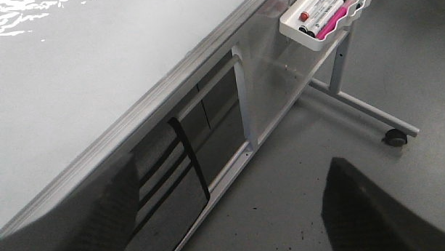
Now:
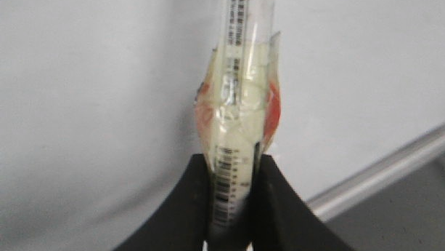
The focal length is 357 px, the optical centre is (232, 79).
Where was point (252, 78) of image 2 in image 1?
out of view
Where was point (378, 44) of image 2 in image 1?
[96, 45]
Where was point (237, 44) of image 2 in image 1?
out of view
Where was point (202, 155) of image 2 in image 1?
on the gripper
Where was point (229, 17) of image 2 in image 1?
out of view
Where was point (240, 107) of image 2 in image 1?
out of view
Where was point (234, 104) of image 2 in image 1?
out of view
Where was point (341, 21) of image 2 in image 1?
[58, 40]
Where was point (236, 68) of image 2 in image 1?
out of view
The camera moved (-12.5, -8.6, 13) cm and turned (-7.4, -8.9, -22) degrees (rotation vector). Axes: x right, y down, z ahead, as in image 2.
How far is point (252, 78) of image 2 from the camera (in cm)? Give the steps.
Same point in image 1: out of view, so can't triangulate
Depth by eye ~ 9.2 cm
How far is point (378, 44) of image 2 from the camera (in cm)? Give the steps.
Same point in image 1: (96, 45)
Lens distortion: small
Corrected for the turn = (96, 45) rotated by (7.4, 8.9, 22) degrees = (183, -37)
Parallax in x = 183 - 378 = -195 px
Pixels from centre = 183 - 232 = -49 px
Depth = (focal length * move right - pixels from centre * move ahead) / parallax = (357 * (-12.5) - (-49) * 13) / (-195) = (-4462.5 - (-637)) / (-195) = -3825.5 / (-195) = 19.6 cm
